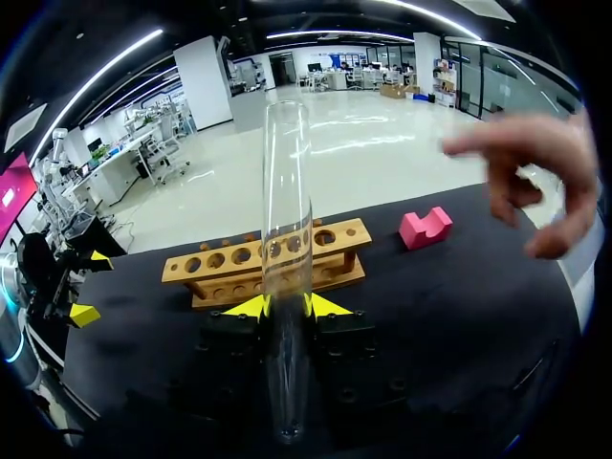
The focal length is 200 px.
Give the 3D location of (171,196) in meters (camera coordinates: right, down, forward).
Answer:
(-1.481, -0.320, 2.122)

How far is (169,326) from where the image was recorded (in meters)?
0.224

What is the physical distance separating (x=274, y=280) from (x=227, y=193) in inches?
78.21

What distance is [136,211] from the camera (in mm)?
2047

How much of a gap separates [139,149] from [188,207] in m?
1.735

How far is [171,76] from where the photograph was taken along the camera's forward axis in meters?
3.697

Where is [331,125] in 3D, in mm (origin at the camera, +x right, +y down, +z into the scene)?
(623, -1615, 3051)

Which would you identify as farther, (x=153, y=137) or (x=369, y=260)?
(x=153, y=137)

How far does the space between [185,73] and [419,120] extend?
5.123 meters

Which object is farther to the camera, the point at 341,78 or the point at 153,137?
the point at 341,78

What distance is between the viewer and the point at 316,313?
0.085m

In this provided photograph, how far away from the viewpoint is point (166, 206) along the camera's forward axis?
6.488ft

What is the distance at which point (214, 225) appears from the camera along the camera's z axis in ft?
5.290

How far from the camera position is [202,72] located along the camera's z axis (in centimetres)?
327.0

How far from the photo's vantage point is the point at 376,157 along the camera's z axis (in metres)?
2.123

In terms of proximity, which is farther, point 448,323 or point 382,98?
point 382,98

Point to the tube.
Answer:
[288,220]

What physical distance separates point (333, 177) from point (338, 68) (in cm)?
569.1
